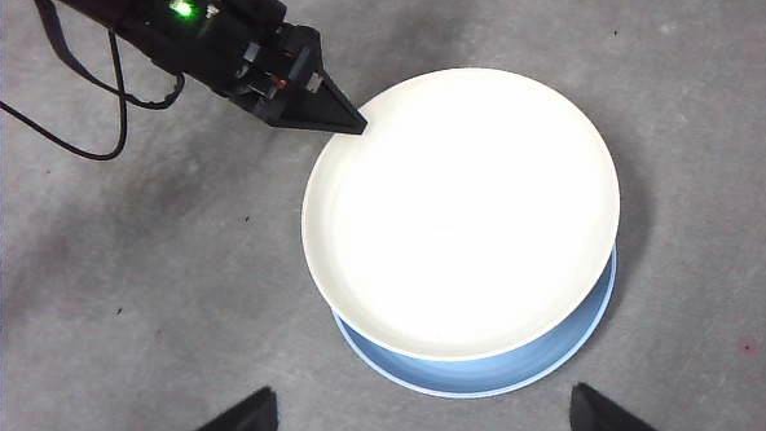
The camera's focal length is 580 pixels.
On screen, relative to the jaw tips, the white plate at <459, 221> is higher.
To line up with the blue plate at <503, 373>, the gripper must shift right.
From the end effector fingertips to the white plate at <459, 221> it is 29 cm.
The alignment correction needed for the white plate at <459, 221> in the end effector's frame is 3 cm right and 5 cm down.
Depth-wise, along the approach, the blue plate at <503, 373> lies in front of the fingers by 22 cm.
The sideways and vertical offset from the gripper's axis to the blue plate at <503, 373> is 5 cm right and 13 cm down.
